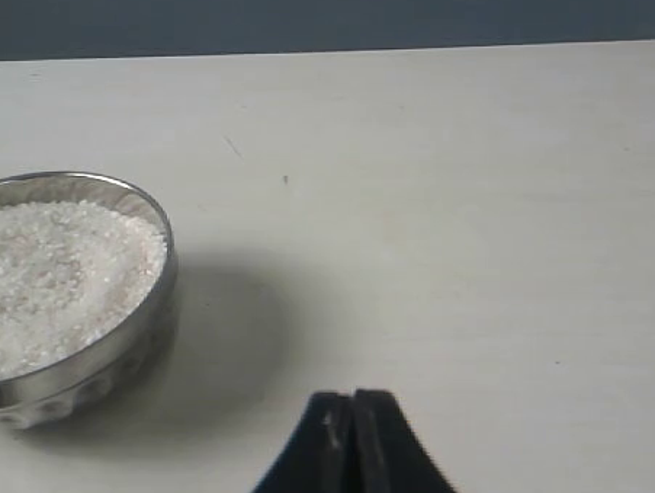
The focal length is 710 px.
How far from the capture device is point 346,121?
0.524 m

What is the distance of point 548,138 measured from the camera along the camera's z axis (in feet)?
1.621

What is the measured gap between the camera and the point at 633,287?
0.386 m

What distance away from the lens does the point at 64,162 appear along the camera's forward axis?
502mm

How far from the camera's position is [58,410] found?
306 mm

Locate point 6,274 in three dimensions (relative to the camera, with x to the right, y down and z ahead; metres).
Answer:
(-0.148, 0.013, 0.340)

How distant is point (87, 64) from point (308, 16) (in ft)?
1.030

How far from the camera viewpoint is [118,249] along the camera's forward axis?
13.71 inches

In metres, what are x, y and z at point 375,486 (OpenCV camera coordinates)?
(0.006, 0.029, 0.086)

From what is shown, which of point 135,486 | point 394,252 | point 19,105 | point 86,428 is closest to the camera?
point 135,486

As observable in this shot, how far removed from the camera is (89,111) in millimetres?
551

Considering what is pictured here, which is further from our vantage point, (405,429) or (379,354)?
(379,354)

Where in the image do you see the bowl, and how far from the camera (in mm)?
(115,346), 299 mm

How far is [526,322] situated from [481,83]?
249mm

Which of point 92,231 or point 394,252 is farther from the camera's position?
point 394,252

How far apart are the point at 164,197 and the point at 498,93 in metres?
0.261

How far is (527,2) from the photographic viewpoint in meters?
0.850

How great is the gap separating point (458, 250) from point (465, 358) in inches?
3.16
